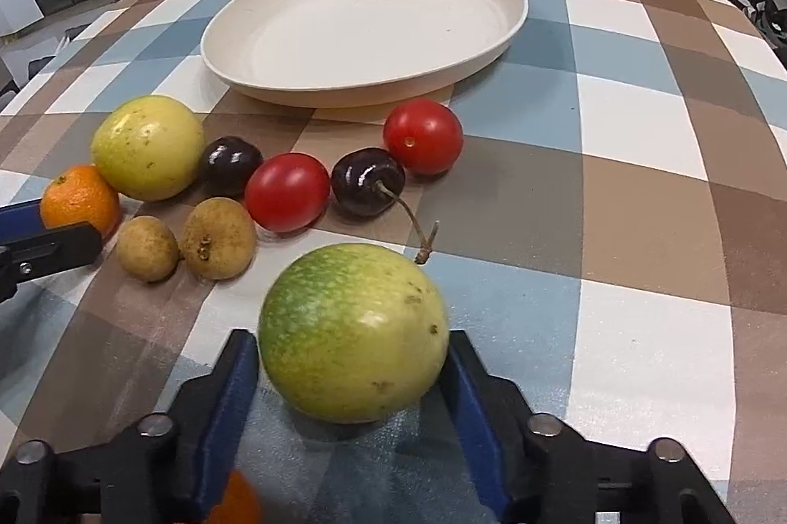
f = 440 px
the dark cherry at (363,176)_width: 3 centimeters
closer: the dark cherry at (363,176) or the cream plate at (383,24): The dark cherry
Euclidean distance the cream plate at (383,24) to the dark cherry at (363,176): 18 centimeters
